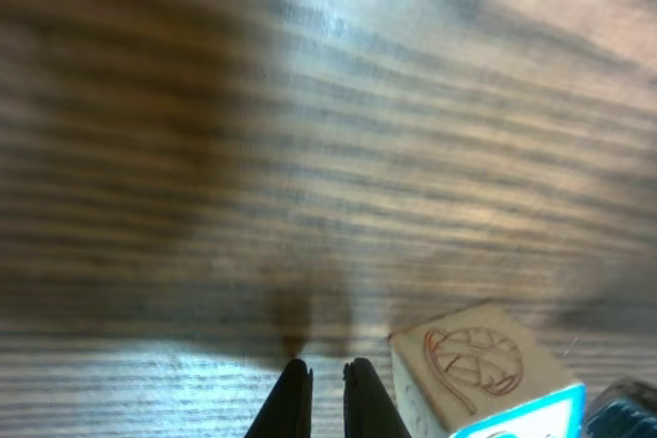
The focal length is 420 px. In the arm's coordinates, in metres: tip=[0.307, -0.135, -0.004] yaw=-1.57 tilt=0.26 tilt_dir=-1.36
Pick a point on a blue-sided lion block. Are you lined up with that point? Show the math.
Blue-sided lion block: pixel (489, 396)
Where the gripper would land: (313, 362)
Error right in the image ≈ 0.029 m
Error up in the image ≈ 0.007 m (as if seen from straight overhead; perspective puts the point's pixel below the landing spot)
Image right, in the arm's axes = (cos(yaw), sin(yaw)) = (cos(-1.57), sin(-1.57)) = (0.001, -1.000)
Image up, in the arm's axes = (-sin(yaw), cos(yaw)) = (1.000, 0.001)
Move = error right × image right + error up × image up = 0.029 × (0.001, -1.000) + 0.007 × (1.000, 0.001) = (0.007, -0.029) m
New position = tip + move = (0.307, -0.135) + (0.007, -0.029) = (0.314, -0.164) m
Length of the move = √(0.007² + (-0.029)²) = 0.030 m
Lined up (within 0.02 m)? 0.030 ≥ 0.02, so no
